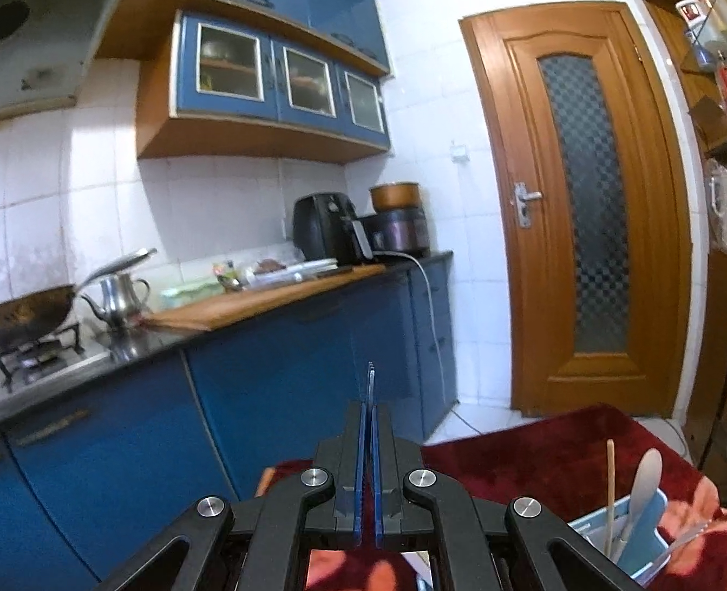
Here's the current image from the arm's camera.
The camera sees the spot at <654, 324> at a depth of 100 cm.
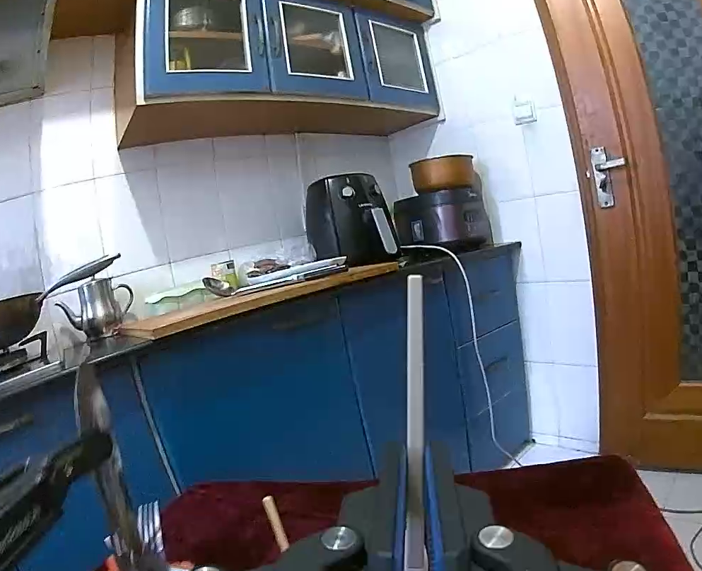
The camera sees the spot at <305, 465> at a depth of 88 cm.
